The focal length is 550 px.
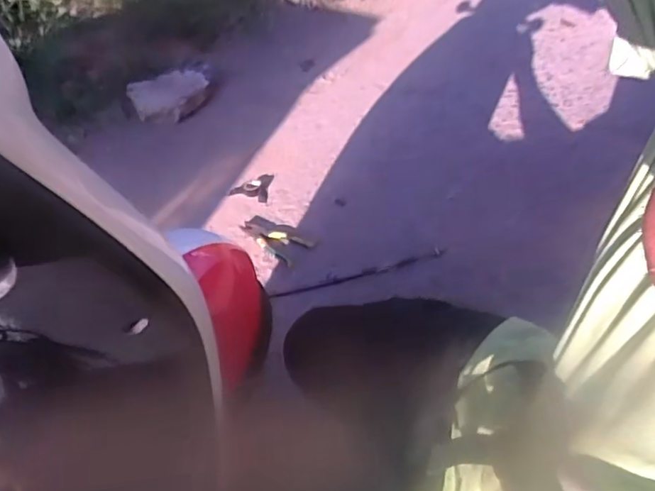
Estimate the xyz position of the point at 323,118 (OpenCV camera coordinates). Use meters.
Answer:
(-0.013, -0.396, 1.724)

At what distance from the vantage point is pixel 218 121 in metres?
1.813

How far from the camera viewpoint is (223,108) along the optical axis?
1826 mm

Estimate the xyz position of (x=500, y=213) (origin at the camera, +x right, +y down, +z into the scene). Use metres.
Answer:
(0.410, -0.075, 1.306)

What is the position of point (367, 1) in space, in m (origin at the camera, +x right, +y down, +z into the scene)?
(0.169, -1.036, 2.343)

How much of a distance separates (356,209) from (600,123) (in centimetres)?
73.8

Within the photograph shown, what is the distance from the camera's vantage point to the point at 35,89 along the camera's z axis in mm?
1652

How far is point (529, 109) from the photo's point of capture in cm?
163.4

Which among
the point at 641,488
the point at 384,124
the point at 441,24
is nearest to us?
the point at 641,488

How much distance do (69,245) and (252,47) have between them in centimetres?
176.7

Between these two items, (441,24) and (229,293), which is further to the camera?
(441,24)

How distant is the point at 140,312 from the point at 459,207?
3.401ft

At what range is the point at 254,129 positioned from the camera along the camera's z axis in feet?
6.110

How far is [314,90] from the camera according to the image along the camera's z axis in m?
1.849

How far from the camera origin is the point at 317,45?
81.48 inches

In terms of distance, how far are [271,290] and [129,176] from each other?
693mm

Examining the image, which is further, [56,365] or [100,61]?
[100,61]

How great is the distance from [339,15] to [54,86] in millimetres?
1162

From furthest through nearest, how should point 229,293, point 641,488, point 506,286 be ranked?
point 506,286 > point 229,293 > point 641,488

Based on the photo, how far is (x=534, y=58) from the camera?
1.876 m

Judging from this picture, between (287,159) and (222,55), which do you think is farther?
(222,55)

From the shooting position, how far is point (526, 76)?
1806 mm

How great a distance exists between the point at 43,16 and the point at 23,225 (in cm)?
200.7
